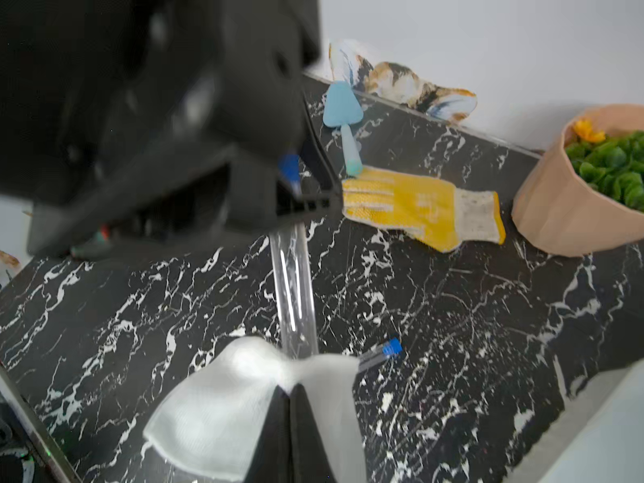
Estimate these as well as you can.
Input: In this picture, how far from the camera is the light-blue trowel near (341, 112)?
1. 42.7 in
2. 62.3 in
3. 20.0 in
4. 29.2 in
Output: 3.
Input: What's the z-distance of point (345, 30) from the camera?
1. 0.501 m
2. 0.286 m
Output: 1.
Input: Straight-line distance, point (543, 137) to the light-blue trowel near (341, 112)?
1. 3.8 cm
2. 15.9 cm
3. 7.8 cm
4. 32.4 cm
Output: 4.
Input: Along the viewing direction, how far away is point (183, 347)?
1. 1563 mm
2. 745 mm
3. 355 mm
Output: 3.
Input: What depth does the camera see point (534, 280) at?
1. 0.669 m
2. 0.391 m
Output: 2.
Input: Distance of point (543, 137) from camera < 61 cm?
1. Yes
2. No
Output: 1.
